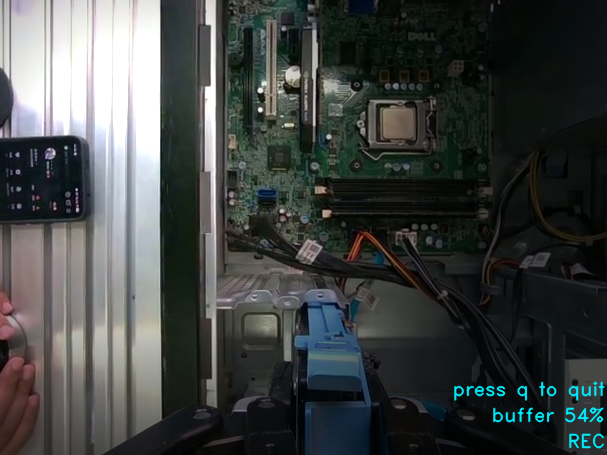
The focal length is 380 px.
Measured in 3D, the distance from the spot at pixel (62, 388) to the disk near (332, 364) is 0.357 m.
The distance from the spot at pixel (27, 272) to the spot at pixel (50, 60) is 0.205 m.
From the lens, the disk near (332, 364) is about 0.124 m away.
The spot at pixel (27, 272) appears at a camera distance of 0.356 m.
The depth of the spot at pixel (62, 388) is 0.360 m.
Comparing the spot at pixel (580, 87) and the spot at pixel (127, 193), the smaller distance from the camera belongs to the spot at pixel (580, 87).
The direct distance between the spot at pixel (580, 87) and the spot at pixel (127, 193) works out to 0.374 m.
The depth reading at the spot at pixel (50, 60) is 0.354 m.
